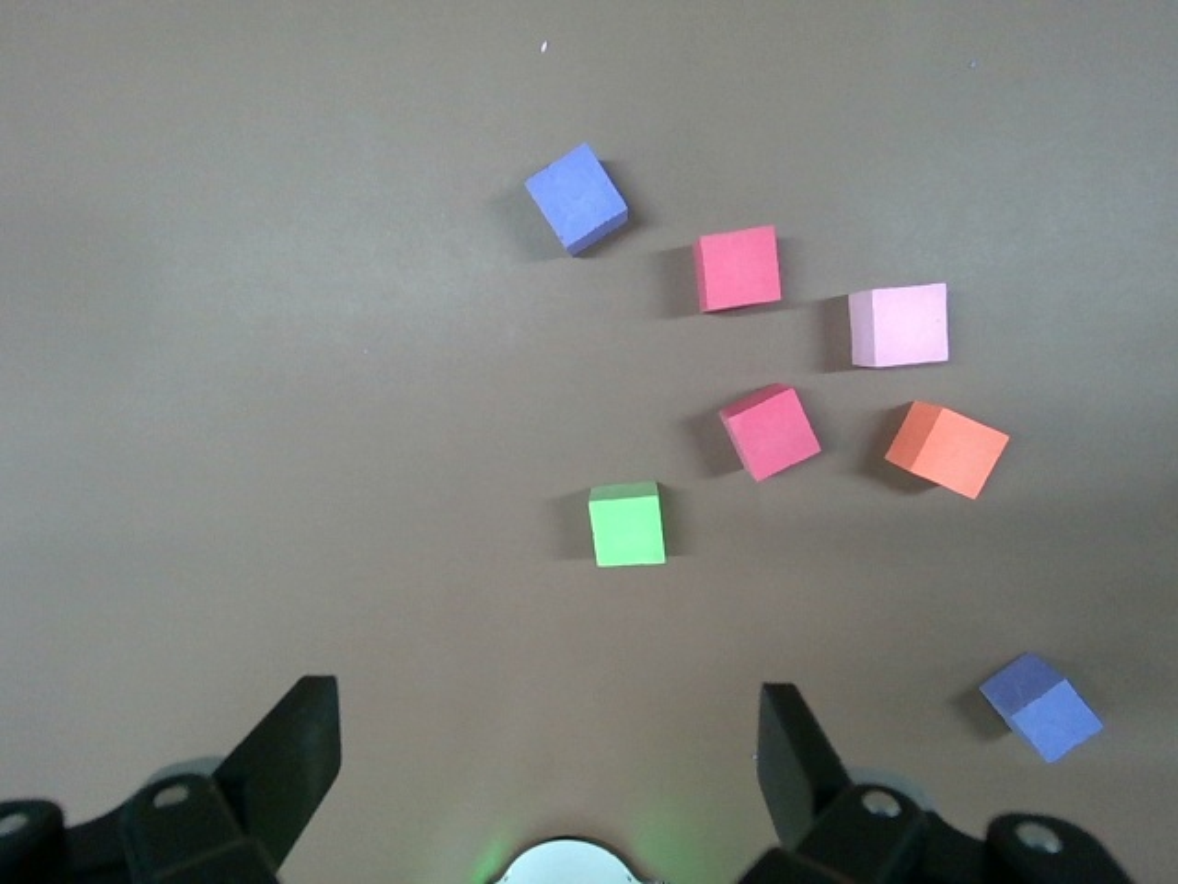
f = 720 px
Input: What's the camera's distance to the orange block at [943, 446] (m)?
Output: 0.593 m from the camera.
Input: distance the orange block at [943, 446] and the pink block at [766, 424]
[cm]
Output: About 14.9 cm, straight-line.
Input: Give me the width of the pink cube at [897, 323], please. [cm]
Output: Around 7.6 cm, I'd say.
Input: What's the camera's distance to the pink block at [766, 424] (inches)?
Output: It's roughly 23.4 in from the lens.
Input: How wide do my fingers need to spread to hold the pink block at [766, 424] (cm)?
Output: Just about 6.2 cm.
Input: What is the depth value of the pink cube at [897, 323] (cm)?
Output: 57.9 cm.
